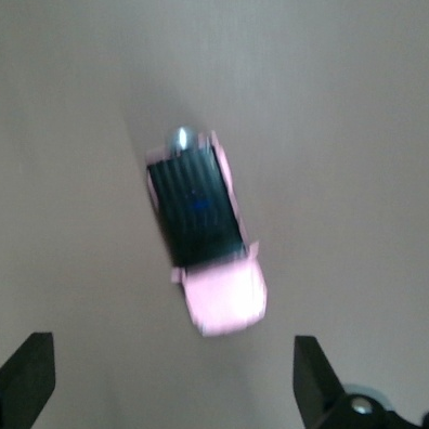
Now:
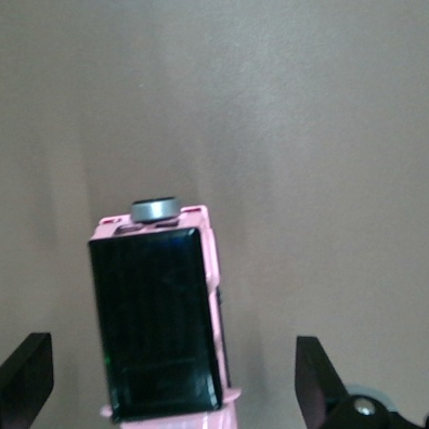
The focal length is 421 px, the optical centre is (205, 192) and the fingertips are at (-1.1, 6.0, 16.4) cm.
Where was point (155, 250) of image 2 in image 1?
[189, 162]
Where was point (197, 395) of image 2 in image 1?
[230, 249]
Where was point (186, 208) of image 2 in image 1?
[202, 134]
